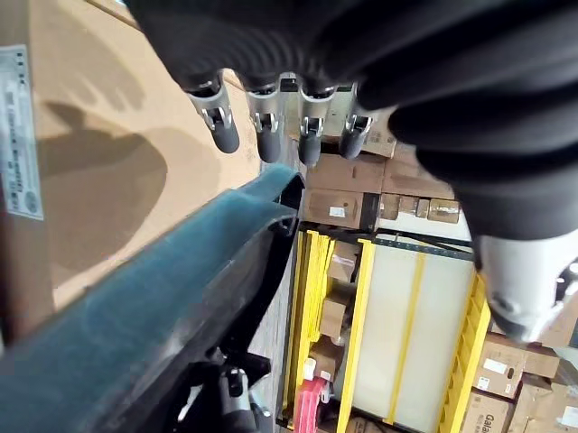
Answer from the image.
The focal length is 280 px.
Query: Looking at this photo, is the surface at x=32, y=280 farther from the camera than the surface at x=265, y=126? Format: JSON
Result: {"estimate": true}
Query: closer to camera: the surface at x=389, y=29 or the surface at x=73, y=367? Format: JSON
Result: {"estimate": "surface at x=389, y=29"}
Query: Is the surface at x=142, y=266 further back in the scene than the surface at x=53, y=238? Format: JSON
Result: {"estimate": false}
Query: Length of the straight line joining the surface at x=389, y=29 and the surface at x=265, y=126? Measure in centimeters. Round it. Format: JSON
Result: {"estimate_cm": 11}
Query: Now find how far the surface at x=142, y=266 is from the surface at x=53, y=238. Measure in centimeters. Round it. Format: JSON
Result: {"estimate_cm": 17}
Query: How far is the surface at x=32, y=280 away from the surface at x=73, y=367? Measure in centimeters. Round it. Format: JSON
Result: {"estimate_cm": 22}
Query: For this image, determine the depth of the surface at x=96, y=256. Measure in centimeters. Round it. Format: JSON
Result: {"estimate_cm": 27}
